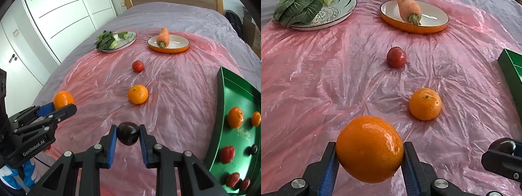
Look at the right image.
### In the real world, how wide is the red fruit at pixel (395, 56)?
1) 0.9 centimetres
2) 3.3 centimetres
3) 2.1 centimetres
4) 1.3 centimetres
2) 3.3 centimetres

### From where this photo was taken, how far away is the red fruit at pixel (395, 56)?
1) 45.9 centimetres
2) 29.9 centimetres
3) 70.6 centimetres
2) 29.9 centimetres

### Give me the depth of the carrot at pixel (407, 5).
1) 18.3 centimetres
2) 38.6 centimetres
2) 38.6 centimetres

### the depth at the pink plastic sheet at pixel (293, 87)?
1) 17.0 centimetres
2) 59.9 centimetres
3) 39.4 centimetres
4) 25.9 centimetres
4) 25.9 centimetres

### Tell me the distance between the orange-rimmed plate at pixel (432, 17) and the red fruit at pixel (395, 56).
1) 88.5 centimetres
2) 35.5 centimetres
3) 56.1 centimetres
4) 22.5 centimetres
4) 22.5 centimetres

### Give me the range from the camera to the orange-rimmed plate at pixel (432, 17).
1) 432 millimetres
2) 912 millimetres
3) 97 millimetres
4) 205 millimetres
1) 432 millimetres

